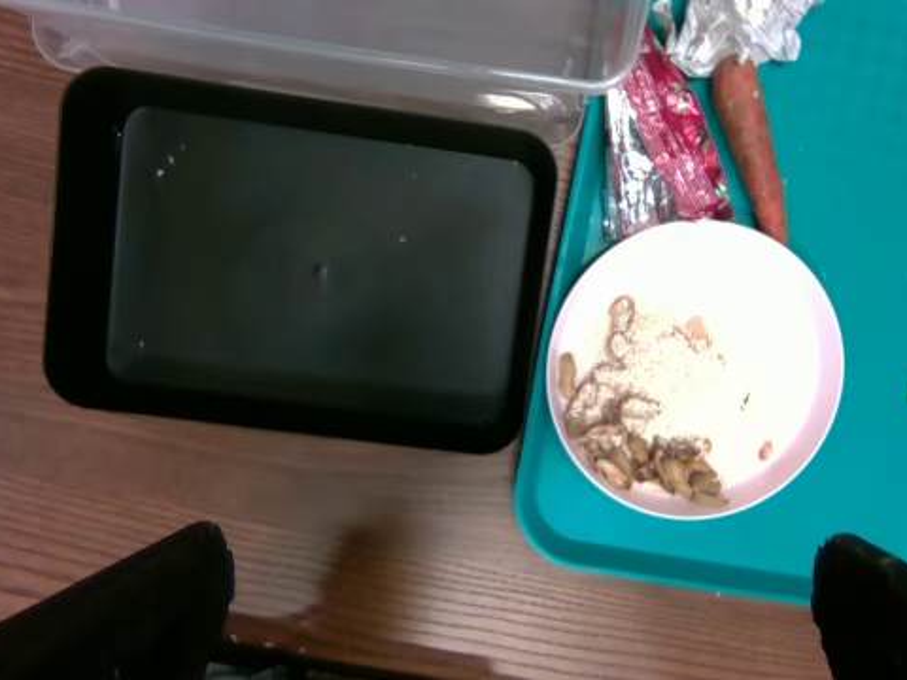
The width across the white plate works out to 18.6 centimetres.
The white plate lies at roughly 38.3 centimetres from the camera.
